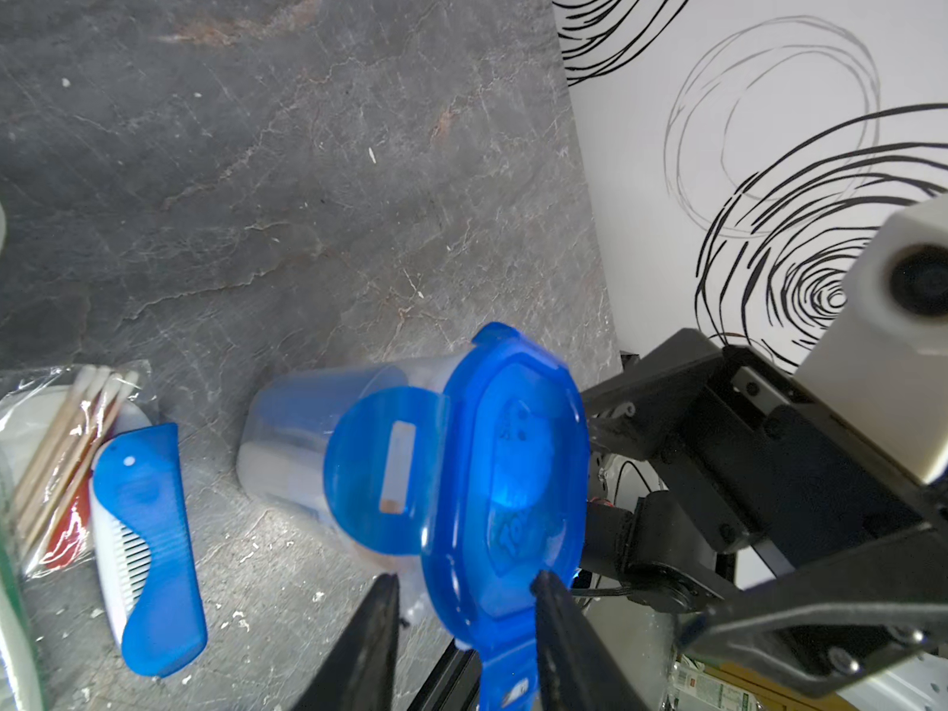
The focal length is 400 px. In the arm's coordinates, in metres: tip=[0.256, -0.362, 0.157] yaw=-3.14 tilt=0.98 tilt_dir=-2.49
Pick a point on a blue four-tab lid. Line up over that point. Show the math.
Blue four-tab lid: pixel (490, 516)
Going straight down, the gripper lands at: (459, 582)
Offset right in the image ≈ 0.013 m
Offset up in the image ≈ 0.012 m
Image right, in the arm's axes = (cos(yaw), sin(yaw)) = (cos(-3.14), sin(-3.14)) = (-1.000, -0.002)
Image up, in the arm's axes = (-sin(yaw), cos(yaw)) = (0.002, -1.000)
Move = offset right · image right + offset up · image up = 0.013 · (-1.000, -0.002) + 0.012 · (0.002, -1.000) = (-0.013, -0.012) m
Target = tip + move = (0.256, -0.362) + (-0.013, -0.012) = (0.243, -0.374) m
Length of the move = √((-0.013)² + (-0.012)²) = 0.018 m
Lined up already (within 0.02 m)? 0.018 < 0.02, so yes
